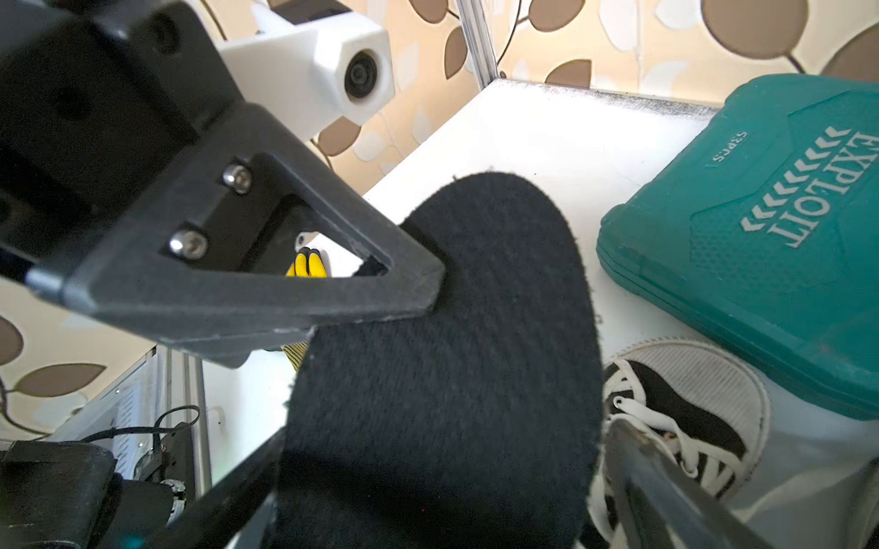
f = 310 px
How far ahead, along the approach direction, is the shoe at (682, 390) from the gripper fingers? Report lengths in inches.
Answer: 3.5 inches
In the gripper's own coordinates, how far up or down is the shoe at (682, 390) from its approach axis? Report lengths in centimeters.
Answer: down: 7.1 centimeters
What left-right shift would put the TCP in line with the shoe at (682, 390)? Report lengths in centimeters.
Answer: right: 15.8 centimeters
